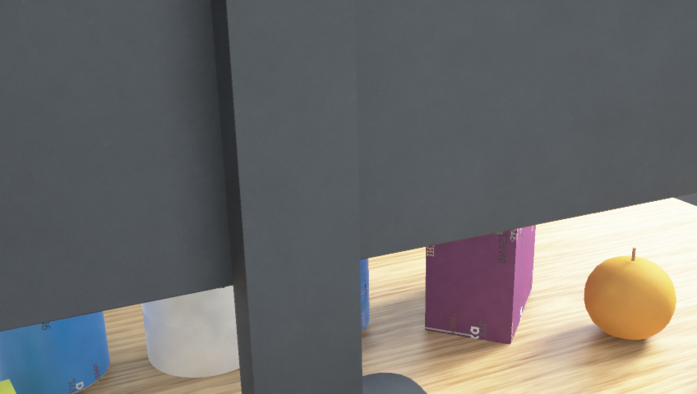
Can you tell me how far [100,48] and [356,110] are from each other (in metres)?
0.109

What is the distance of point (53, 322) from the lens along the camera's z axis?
0.492 meters

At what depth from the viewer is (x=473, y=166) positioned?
39.5 centimetres

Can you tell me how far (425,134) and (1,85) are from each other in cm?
19.4

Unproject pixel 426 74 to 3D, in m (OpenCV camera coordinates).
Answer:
(0.038, -0.060, 0.368)

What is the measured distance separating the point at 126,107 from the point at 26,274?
8.2 cm

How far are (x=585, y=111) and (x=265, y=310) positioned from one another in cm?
21.0

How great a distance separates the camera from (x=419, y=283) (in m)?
0.675

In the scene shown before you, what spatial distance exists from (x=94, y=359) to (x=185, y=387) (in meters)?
0.066

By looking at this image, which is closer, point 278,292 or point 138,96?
point 138,96

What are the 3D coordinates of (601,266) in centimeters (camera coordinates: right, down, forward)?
(19.2, 5.3, 57.1)

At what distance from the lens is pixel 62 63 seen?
29.9cm

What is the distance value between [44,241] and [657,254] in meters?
0.591

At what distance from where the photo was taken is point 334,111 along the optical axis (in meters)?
0.324

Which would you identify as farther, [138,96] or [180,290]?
[180,290]

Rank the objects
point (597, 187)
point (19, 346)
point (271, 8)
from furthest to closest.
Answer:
point (19, 346)
point (597, 187)
point (271, 8)

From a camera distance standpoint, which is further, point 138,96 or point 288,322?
point 288,322

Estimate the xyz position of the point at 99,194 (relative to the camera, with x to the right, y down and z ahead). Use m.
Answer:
(-0.106, -0.001, 0.320)

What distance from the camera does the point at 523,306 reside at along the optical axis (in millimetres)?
612

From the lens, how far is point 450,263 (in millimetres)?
567

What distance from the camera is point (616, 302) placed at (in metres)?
0.546

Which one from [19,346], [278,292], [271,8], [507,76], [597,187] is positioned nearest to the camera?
[271,8]

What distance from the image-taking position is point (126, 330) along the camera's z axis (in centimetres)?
60.4
